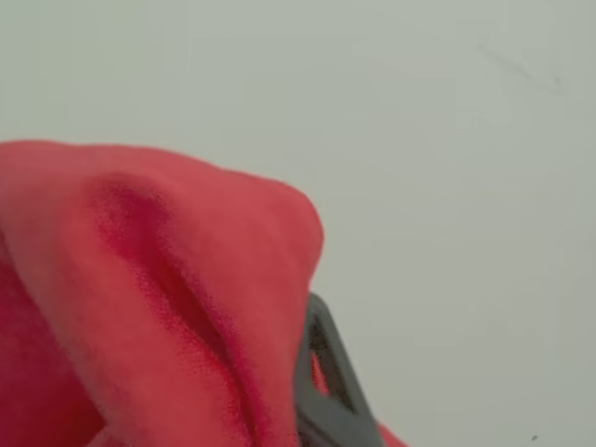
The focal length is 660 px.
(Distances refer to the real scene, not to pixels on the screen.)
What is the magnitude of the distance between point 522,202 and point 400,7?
0.176 m

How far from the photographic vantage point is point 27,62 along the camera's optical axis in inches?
15.95

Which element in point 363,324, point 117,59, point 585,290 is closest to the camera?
point 117,59

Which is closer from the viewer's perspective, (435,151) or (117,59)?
(117,59)

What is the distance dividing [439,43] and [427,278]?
17.2cm

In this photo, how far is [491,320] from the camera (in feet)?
1.704

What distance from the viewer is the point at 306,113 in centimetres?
45.8

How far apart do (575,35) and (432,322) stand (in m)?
0.245

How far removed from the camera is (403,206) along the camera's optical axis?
1.592ft

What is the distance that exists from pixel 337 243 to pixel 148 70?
6.89 inches

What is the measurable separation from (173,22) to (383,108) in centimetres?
15.5

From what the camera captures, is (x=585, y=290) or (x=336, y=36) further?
(x=585, y=290)

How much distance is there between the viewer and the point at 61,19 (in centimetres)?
40.8

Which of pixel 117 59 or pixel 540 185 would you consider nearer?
pixel 117 59

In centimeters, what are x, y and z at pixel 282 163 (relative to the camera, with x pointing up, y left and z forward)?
(4.2, 1.2, 45.7)

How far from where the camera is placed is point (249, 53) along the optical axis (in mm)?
443

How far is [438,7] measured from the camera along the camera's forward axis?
18.76 inches

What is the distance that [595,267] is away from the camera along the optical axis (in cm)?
55.7

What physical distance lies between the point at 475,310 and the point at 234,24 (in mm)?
280

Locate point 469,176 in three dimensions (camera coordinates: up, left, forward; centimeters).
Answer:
(3.5, -12.7, 49.8)

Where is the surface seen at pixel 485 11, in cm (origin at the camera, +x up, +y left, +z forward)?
(15.4, -13.4, 48.7)

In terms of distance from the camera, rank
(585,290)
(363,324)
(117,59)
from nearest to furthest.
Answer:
1. (117,59)
2. (363,324)
3. (585,290)

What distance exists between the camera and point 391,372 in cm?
49.6
